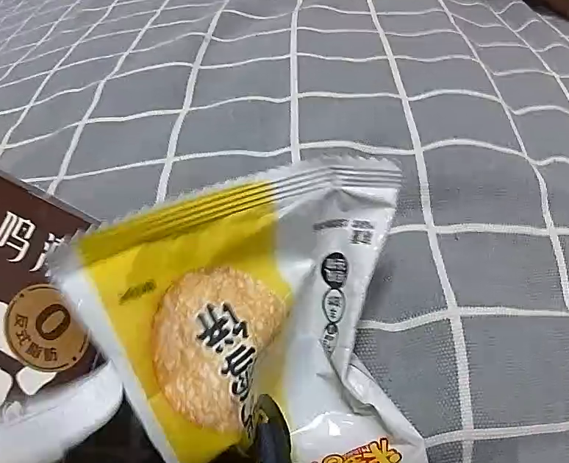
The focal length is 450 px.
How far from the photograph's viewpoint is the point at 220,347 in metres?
0.084

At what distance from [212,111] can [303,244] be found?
11.6 centimetres

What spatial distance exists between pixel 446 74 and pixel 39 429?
22.5 centimetres

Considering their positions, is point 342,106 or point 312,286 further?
point 342,106

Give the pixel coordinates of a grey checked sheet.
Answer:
[544, 215]

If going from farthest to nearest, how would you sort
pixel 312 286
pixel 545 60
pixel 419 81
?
pixel 545 60 > pixel 419 81 > pixel 312 286

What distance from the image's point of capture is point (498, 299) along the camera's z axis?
133mm

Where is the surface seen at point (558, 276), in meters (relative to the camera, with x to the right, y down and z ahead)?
(0.096, 0.010, 0.138)

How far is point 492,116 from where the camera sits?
18.9 cm

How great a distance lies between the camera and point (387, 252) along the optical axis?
0.479ft

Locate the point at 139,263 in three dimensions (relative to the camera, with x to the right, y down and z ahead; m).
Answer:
(-0.025, 0.005, 0.074)

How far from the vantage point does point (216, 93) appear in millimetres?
206

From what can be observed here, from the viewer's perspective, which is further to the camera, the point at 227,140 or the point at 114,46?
the point at 114,46

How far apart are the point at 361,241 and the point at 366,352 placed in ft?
0.111

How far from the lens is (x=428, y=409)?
0.113 metres

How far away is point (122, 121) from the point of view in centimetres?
19.8

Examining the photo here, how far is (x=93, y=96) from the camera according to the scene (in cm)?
21.8

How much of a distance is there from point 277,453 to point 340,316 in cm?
3.9
